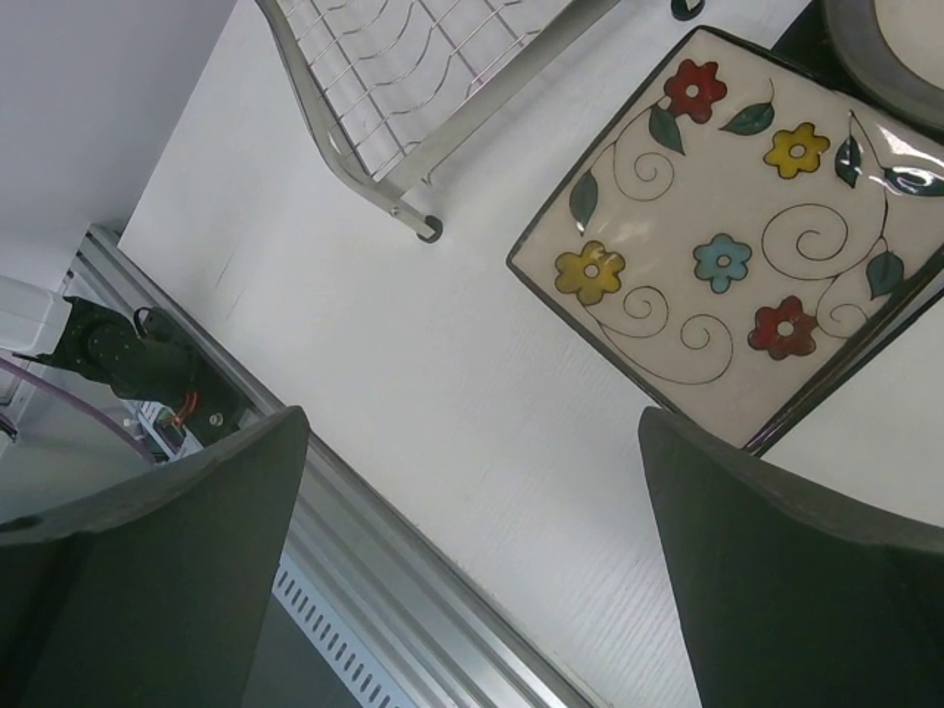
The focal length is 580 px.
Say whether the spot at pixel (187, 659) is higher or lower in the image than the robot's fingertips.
Lower
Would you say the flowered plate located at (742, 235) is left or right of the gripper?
right
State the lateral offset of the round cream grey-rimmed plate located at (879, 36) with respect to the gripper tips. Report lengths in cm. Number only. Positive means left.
-23.8
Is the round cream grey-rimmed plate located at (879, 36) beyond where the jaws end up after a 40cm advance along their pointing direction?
No
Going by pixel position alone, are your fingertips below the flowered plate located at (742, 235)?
Yes
